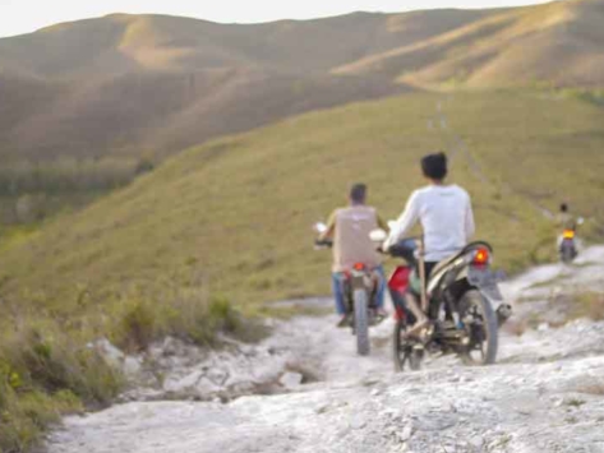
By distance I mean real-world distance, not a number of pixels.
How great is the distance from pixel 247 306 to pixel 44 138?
65.0 meters

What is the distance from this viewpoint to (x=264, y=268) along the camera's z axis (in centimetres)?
2082

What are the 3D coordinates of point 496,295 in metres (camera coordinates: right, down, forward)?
(1.44, 0.51, 6.15)

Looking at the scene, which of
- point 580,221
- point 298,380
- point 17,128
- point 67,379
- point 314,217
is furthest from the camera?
point 17,128

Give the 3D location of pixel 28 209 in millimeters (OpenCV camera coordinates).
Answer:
(-15934, -969, 47385)

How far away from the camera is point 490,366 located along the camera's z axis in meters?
5.87

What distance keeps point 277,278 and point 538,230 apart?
641 centimetres

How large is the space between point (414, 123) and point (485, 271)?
43.1 m

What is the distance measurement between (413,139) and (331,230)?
109 feet

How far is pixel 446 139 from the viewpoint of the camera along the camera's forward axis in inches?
1609

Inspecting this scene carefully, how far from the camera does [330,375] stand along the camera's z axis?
7.97 meters

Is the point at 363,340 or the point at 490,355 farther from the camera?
the point at 363,340

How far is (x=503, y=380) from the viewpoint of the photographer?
16.6 feet

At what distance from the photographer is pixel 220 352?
7757 mm

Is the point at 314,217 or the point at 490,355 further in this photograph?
the point at 314,217

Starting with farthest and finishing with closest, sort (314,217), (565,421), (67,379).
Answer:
(314,217) > (67,379) > (565,421)

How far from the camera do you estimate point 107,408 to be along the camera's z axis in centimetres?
571

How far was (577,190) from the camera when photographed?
25.4 metres

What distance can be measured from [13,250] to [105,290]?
17127 millimetres

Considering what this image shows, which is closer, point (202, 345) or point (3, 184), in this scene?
point (202, 345)

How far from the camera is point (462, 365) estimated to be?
6.49 m

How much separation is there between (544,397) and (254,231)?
77.0 ft

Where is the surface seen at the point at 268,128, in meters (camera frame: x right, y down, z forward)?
(-2.57, -7.59, 63.29)
